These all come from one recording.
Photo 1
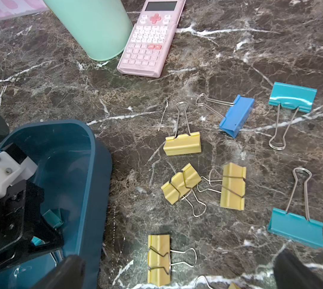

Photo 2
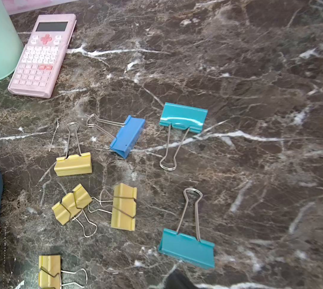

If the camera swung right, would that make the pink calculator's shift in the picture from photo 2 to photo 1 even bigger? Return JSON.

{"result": "no"}

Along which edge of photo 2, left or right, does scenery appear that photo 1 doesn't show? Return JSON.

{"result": "right"}

